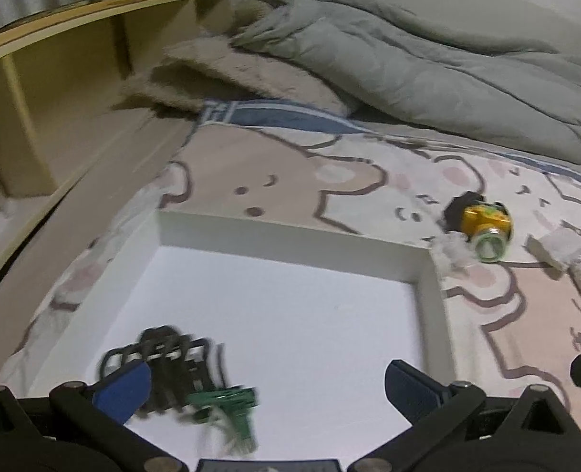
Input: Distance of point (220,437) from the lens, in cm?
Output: 23.1 cm
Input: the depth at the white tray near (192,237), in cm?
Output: 39.7 cm
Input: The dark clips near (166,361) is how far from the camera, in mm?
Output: 250 mm
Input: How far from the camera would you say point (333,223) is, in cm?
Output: 47.5 cm
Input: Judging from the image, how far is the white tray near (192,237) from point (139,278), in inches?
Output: 3.0 in
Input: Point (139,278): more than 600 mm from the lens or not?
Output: no
